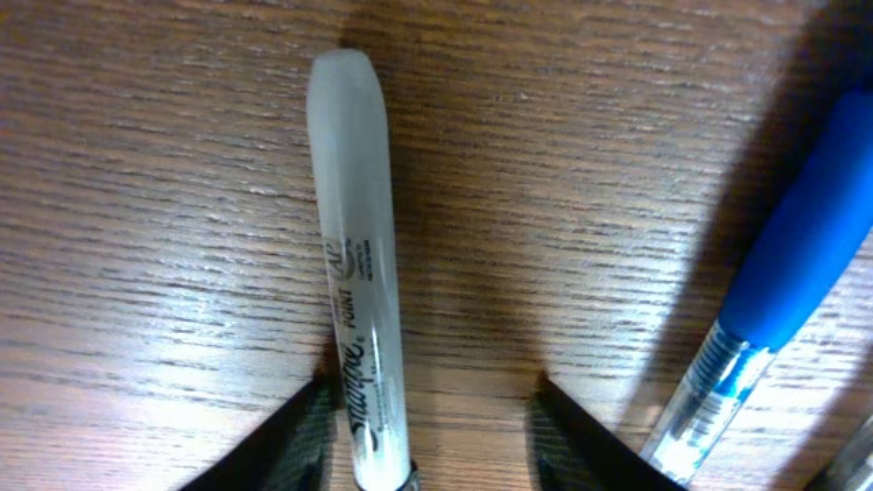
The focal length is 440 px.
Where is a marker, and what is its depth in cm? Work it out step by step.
Location: (352, 246)
Endpoints: (327, 274), (395, 268)
Span in pixels = √((395 − 327)² + (274 − 268)²) = 68 px
Real span ≈ 1.1 cm
Depth = focal length × real span ÷ span in pixels = 440 × 1.1 ÷ 68 = 7.1 cm
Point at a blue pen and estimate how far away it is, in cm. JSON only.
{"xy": [778, 300], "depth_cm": 6.9}
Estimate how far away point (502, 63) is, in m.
0.062
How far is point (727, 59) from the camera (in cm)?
6.2
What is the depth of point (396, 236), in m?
0.076
